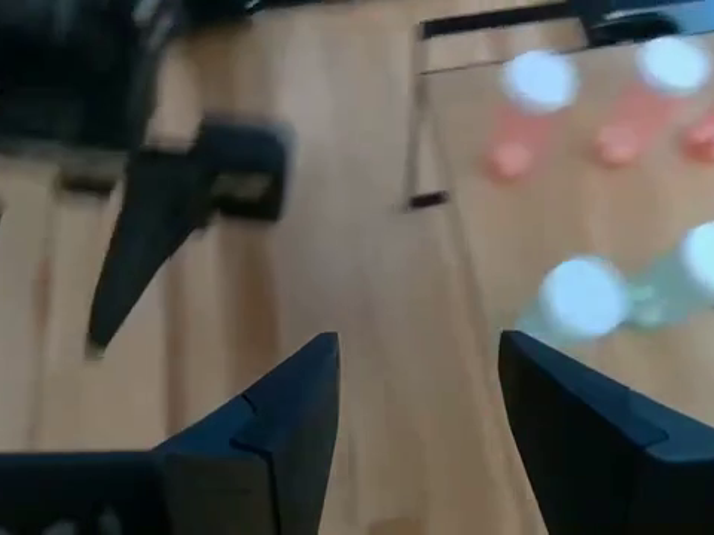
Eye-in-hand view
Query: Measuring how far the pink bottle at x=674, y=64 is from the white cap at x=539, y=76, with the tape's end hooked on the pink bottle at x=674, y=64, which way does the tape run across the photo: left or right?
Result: left
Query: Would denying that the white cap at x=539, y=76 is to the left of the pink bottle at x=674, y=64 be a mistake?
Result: yes
